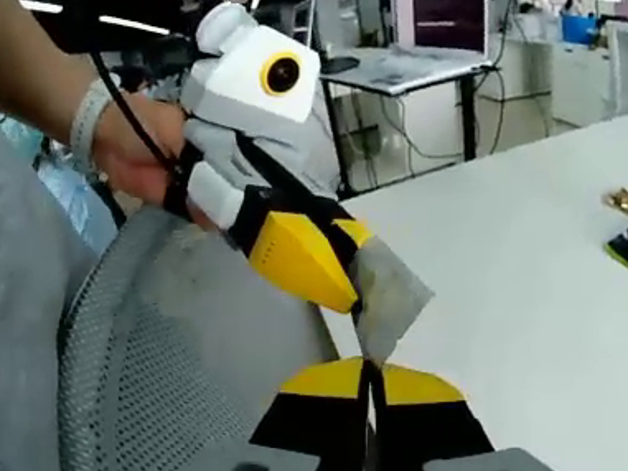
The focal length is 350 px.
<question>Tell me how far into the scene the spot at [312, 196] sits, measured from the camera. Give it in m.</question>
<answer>0.181</answer>
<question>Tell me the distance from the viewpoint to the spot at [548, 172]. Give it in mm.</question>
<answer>424</answer>
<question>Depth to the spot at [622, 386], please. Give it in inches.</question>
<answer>6.2</answer>
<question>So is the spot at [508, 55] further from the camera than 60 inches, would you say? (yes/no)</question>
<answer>yes</answer>
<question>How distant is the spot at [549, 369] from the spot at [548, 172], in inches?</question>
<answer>13.6</answer>
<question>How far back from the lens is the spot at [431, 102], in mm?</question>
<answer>1735</answer>
